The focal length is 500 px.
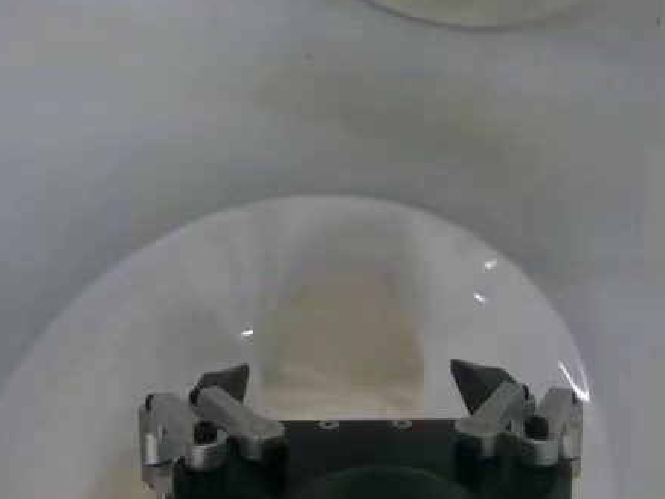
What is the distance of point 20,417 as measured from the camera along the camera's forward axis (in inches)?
7.83

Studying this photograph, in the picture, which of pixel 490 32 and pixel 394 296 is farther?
pixel 490 32

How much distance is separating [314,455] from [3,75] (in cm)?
20.8

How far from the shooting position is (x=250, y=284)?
0.23 m

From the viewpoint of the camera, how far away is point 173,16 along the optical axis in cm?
23.9

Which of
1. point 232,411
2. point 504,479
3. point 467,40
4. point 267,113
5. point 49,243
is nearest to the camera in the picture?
point 504,479

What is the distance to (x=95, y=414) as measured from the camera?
0.21 metres

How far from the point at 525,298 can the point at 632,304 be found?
94 millimetres

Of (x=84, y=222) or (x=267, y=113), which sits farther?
(x=267, y=113)

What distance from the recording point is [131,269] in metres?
0.21

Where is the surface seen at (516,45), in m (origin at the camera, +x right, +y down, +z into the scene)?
(0.106, -0.117, 0.290)

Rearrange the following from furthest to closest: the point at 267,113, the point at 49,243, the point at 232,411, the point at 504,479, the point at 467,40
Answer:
the point at 467,40
the point at 267,113
the point at 49,243
the point at 232,411
the point at 504,479

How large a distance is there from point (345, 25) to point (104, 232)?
0.522 feet

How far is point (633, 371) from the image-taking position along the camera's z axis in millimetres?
306

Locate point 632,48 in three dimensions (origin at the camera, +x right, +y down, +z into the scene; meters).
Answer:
(0.186, -0.125, 0.312)

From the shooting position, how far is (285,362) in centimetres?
24.4

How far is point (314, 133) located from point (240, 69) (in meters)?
0.05

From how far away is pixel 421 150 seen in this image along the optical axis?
27.3cm

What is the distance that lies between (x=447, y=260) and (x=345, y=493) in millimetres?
150

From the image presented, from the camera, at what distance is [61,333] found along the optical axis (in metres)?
0.20

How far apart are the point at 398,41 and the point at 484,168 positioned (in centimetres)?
8.3

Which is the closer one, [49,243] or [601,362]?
[49,243]

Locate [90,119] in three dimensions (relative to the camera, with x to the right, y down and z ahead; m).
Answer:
(-0.110, -0.059, 0.228)
